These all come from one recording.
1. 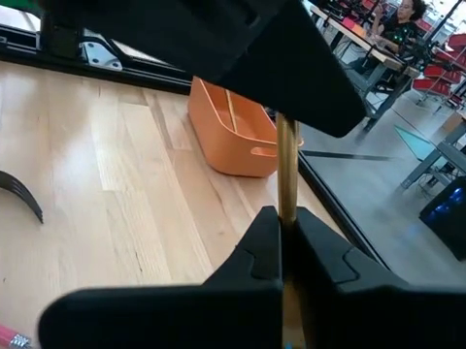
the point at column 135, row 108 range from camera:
50.3 centimetres
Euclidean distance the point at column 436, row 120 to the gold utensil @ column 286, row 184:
549.4 centimetres
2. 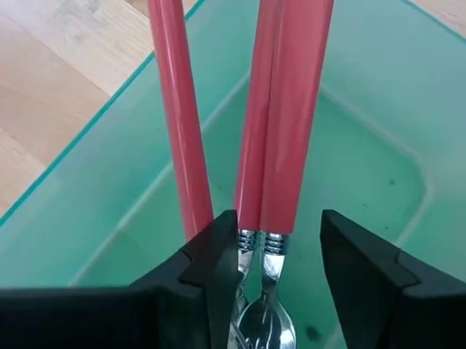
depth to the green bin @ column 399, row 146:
15.5 centimetres
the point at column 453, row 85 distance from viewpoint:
15.8 centimetres
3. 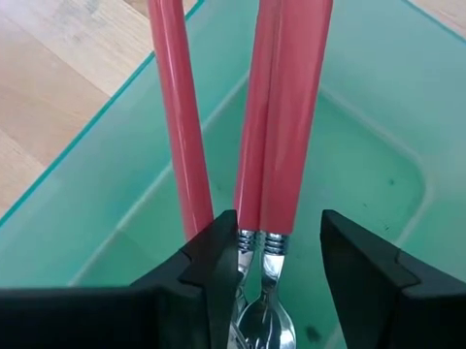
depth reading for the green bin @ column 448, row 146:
15.3 centimetres
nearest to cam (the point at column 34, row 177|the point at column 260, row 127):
the point at column 260, row 127
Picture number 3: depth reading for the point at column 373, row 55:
16.3 centimetres
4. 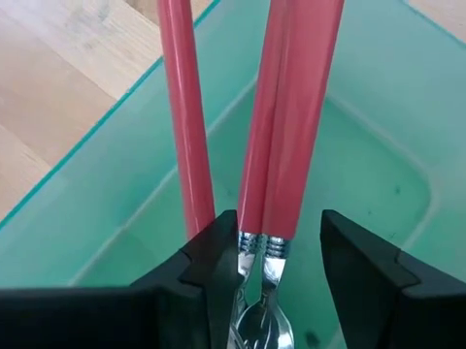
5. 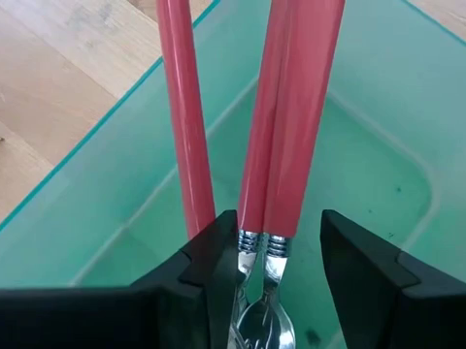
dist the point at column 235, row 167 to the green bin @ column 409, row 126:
9.2 centimetres
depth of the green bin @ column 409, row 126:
15.7 centimetres
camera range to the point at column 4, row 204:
16.7 centimetres
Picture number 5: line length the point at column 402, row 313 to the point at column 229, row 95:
13.2 centimetres
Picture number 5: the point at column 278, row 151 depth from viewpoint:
10.1 centimetres
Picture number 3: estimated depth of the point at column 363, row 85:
16.1 centimetres
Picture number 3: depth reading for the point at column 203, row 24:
17.2 centimetres
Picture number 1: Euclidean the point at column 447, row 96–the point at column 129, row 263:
522.2 centimetres
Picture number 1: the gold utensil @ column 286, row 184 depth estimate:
9.2 centimetres
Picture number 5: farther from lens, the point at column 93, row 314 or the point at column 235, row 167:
the point at column 235, row 167
